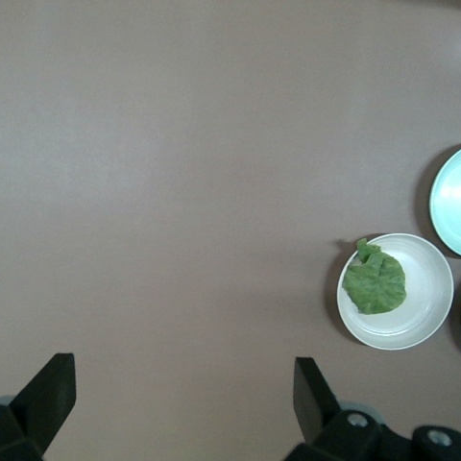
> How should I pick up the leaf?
Pinch it gently to avoid tearing it
> depth from camera for the lettuce at [375, 280]
614 mm
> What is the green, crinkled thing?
A leaf, like lettuce
> For my lab report, what is the width of the lettuce at [375, 280]?
108 mm
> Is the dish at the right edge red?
No, it's pale turquoise
